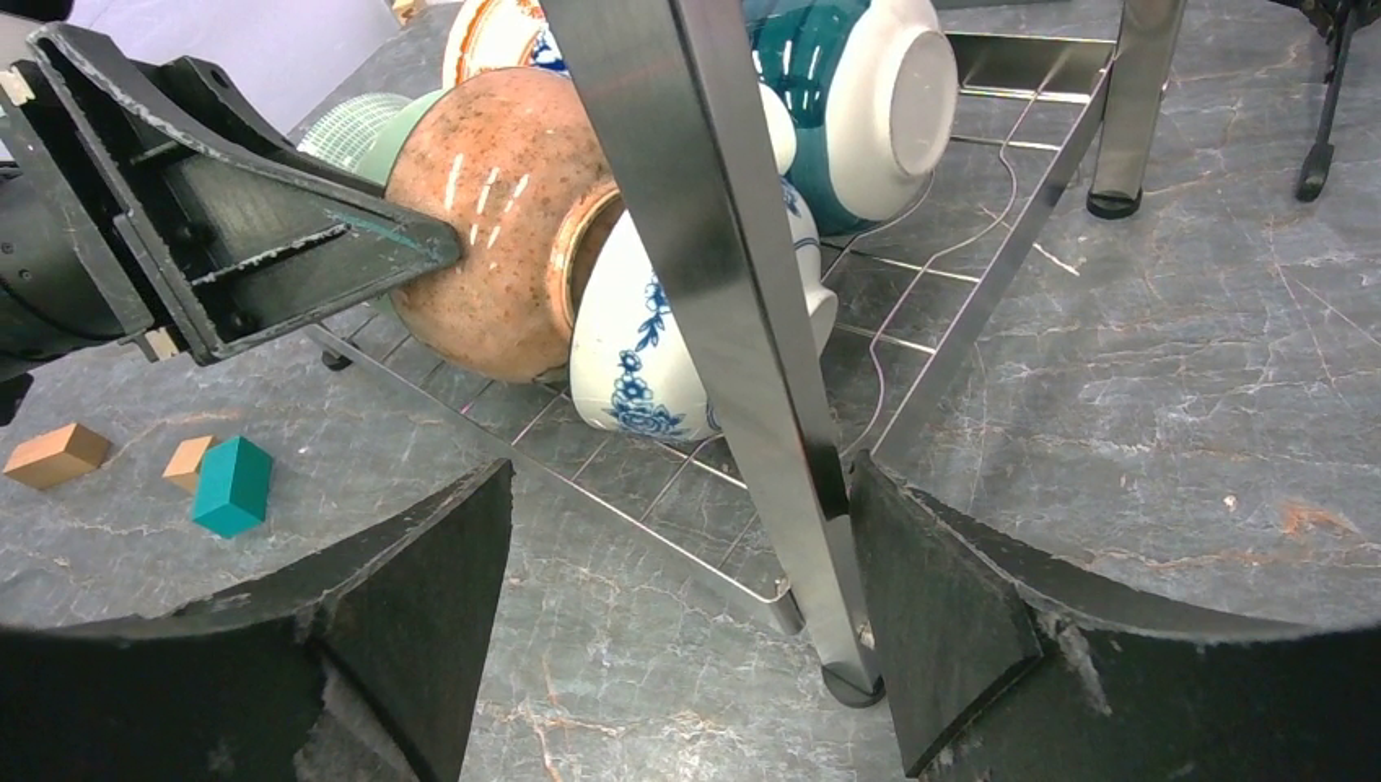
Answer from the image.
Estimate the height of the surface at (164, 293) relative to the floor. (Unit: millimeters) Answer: 171 mm
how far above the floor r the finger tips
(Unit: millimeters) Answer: 146 mm
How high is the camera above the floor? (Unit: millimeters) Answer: 268 mm
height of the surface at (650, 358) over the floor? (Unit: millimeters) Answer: 114 mm
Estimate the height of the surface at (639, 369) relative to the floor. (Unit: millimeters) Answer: 111 mm
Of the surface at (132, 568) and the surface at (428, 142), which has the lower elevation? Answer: the surface at (132, 568)
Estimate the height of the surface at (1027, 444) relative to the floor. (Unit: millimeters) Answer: 0 mm
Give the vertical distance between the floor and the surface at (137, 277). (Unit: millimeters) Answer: 178 mm
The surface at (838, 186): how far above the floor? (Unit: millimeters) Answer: 91 mm
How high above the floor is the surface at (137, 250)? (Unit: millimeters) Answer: 183 mm
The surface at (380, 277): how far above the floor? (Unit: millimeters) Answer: 144 mm
